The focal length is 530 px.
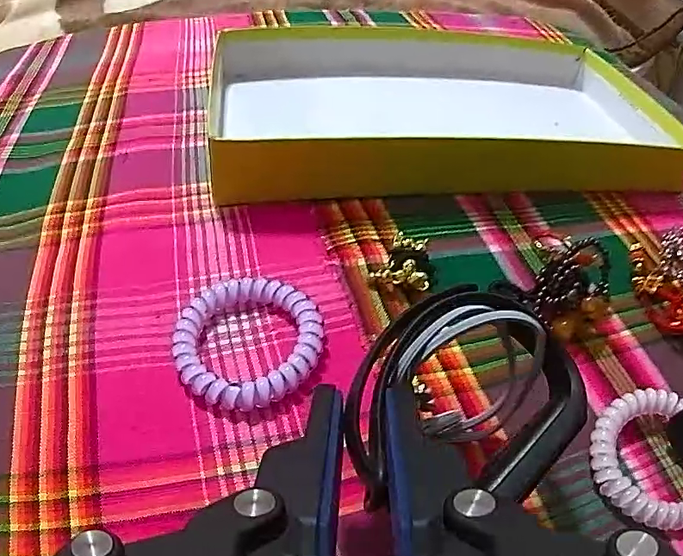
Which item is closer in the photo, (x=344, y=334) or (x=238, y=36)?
(x=344, y=334)

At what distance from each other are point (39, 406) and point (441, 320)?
0.133m

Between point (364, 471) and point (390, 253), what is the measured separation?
4.11 inches

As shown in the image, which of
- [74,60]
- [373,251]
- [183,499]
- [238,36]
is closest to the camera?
[183,499]

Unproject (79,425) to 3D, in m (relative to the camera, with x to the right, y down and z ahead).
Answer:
(-0.085, 0.048, 0.152)

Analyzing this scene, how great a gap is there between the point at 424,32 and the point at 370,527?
318 mm

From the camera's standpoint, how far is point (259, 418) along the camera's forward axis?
6.38 inches

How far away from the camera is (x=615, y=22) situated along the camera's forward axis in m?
0.746

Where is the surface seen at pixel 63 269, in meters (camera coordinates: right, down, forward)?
(-0.115, -0.003, 0.198)

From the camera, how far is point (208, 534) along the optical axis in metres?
0.071

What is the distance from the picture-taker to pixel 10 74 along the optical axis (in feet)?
1.079

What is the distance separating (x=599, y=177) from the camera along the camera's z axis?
0.259 metres

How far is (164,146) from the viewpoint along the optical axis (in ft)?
0.879

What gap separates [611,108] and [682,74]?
68.4 cm

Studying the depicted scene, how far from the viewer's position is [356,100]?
31.5 centimetres

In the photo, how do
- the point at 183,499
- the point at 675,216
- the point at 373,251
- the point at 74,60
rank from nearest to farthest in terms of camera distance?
the point at 183,499, the point at 373,251, the point at 675,216, the point at 74,60

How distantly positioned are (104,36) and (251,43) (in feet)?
0.556

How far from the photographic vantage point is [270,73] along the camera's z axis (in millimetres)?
333

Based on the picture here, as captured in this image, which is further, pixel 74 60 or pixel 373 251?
pixel 74 60

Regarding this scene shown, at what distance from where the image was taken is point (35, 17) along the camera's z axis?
1.912 ft

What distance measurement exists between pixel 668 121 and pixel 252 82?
0.275 metres

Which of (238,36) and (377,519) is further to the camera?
(238,36)

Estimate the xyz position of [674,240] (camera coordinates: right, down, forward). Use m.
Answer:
(0.165, -0.017, 0.226)
